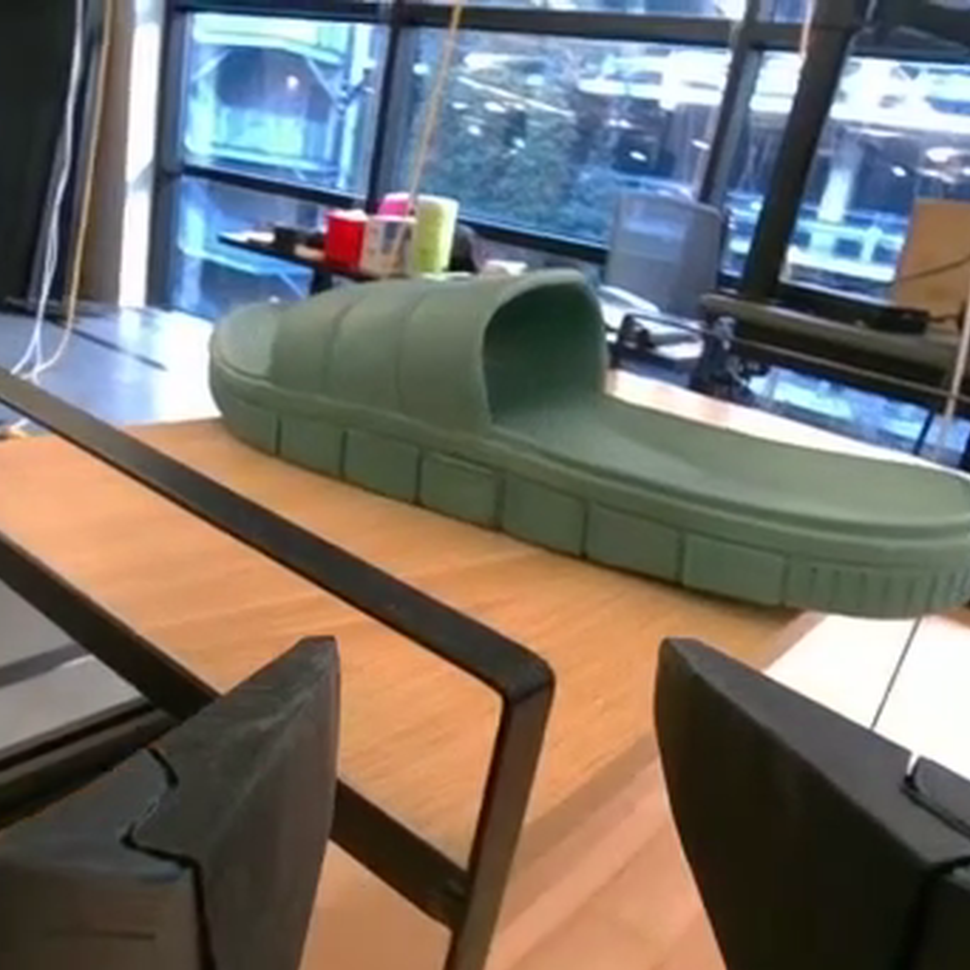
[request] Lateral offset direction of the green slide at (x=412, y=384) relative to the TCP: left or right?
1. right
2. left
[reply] 2.
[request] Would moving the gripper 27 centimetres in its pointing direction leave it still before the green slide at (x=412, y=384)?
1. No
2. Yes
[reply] 1.
